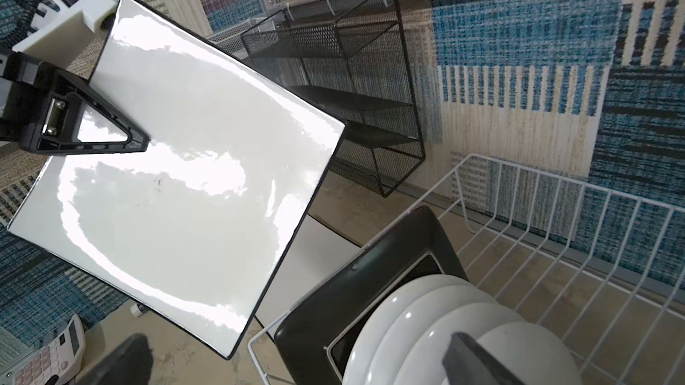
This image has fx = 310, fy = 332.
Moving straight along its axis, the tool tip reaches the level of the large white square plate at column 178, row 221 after 16.7 centimetres.
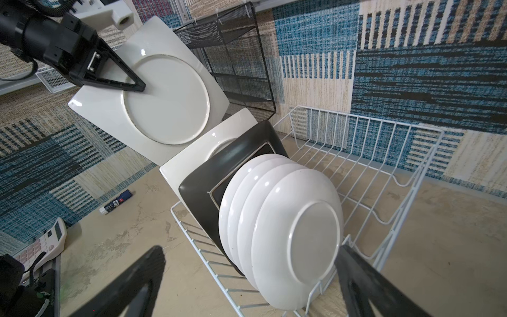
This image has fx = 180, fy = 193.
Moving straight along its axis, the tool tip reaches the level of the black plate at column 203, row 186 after 16.3 centimetres.
